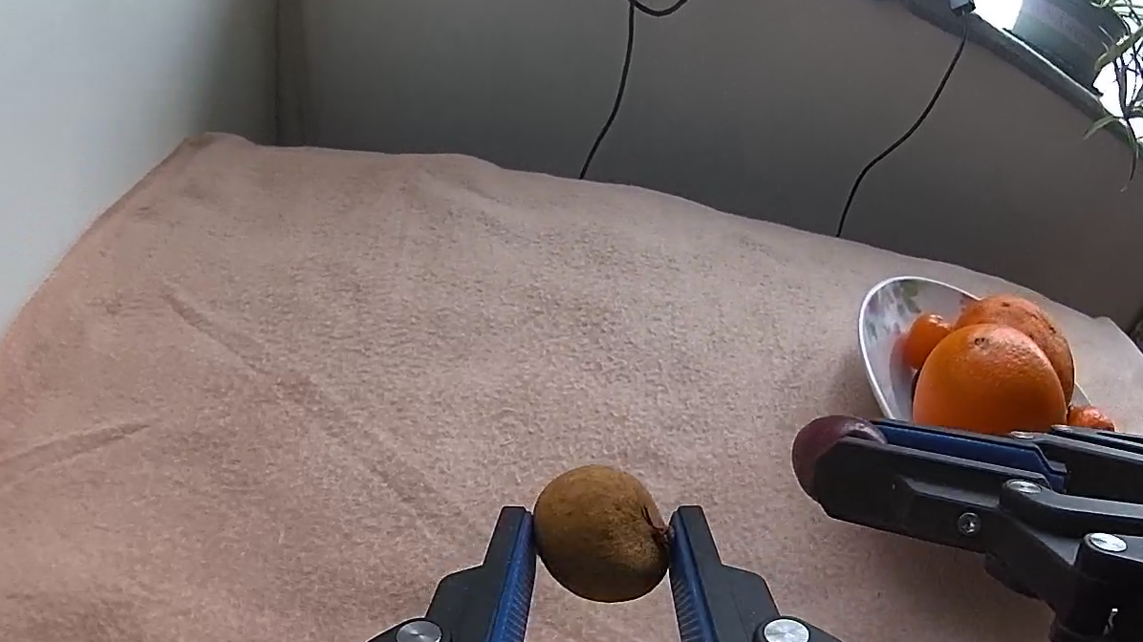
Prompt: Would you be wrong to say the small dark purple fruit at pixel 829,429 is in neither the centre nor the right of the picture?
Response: Yes.

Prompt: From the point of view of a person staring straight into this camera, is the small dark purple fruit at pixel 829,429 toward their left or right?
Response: Left.

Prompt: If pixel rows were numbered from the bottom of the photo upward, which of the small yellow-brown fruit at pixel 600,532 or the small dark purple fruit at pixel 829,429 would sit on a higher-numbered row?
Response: The small dark purple fruit.

